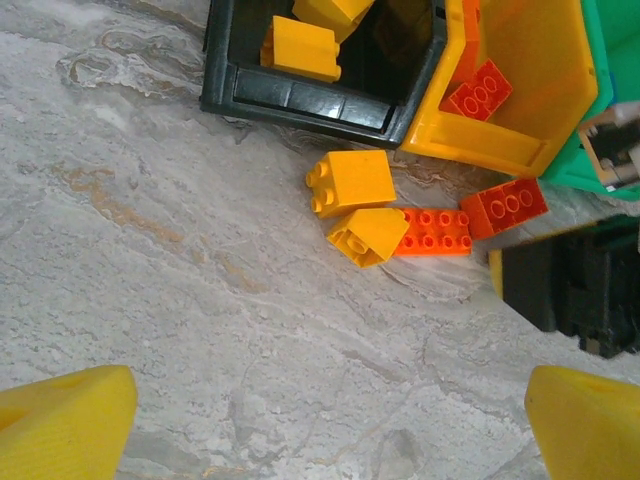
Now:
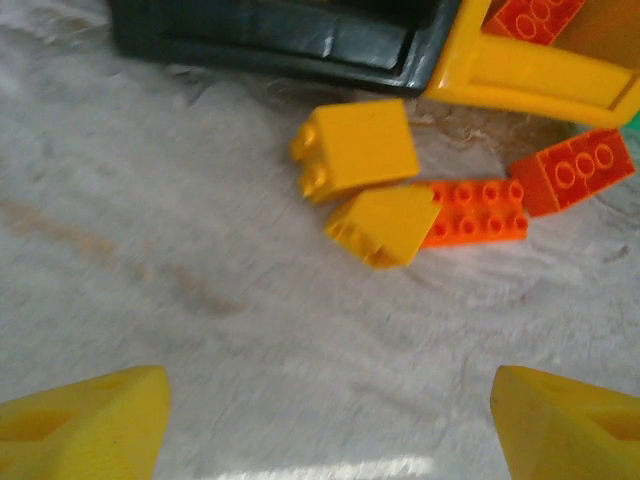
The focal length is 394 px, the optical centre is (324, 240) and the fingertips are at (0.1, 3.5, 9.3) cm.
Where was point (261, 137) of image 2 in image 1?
[285, 169]
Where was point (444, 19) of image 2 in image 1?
[415, 100]
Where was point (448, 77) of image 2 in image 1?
[416, 137]
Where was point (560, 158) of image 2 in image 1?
[494, 197]
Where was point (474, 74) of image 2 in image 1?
[434, 136]
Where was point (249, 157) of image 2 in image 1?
[277, 182]
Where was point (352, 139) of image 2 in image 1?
[351, 174]
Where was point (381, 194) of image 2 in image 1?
[369, 212]
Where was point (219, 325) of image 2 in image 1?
[251, 299]
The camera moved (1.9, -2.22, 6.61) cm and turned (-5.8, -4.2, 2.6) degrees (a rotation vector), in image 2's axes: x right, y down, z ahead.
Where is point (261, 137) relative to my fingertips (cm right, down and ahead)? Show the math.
Match in image 1: (285, 169)
Lens distortion: small
With the camera's turn undone = (285, 169) rotated by (5.8, 4.2, -2.6) degrees = (309, 129)
Parallax in x = 309 - 261 = 48 px
Pixels from centre = 309 - 324 = -15 px
Depth = (focal length * move right - pixels from centre * move ahead) / parallax = (394 * 1.9 - (-15) * 6.61) / 48 = (748.6 - (-99.15)) / 48 = 847.75 / 48 = 17.7 cm
Right of the camera = (x - centre x) * depth / focal length = (261 - 324) * 17.7 / 394 = -2.8 cm
Down from the camera = (y - centre y) * depth / focal length = (137 - 240) * 17.7 / 394 = -4.6 cm
From the fingertips = (right, down, depth) - fingertips = (-2.8, -4.6, 17.7) - (0.1, 3.5, 9.3) = (-2.9, -8.1, 8.4) cm
Between the fingers? no
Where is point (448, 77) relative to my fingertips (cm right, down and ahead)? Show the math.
Match in image 1: (416, 137)
Lens distortion: small
With the camera's turn undone = (416, 137) rotated by (5.8, 4.2, -2.6) degrees = (445, 85)
Parallax in y = 85 - 77 = 8 px, too small to triangulate
Depth by eye ~ 16.1 cm
Right of the camera = (x - centre x) * depth / focal length = (448 - 324) * 16.1 / 394 = 5.1 cm
Down from the camera = (y - centre y) * depth / focal length = (77 - 240) * 16.1 / 394 = -6.7 cm
From the fingertips = (right, down, depth) - fingertips = (5.1, -6.7, 16.1) - (0.1, 3.5, 9.3) = (5.0, -10.2, 6.8) cm
Between the fingers? no
